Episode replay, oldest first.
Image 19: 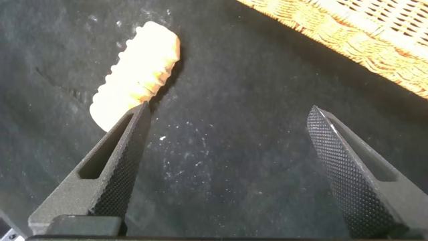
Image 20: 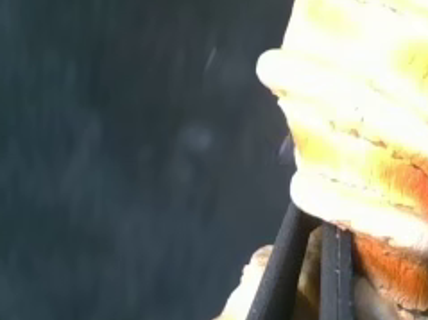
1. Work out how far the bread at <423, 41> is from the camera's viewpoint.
approx. 9.1 cm
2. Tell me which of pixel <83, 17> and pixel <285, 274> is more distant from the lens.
pixel <83, 17>
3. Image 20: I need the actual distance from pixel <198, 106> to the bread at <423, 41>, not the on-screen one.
approx. 18.4 cm
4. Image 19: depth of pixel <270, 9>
approx. 23.5 cm
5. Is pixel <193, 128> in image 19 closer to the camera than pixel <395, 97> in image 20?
no
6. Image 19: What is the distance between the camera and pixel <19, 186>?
approx. 34.0 cm
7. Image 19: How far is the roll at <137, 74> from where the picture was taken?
approx. 26.3 cm
